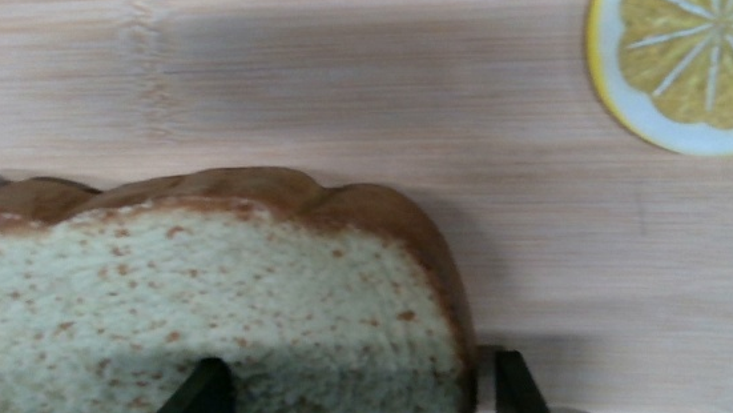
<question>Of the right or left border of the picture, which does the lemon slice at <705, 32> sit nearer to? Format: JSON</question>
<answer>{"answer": "right"}</answer>
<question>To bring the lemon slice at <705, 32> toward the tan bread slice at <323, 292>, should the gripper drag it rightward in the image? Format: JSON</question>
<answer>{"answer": "no"}</answer>
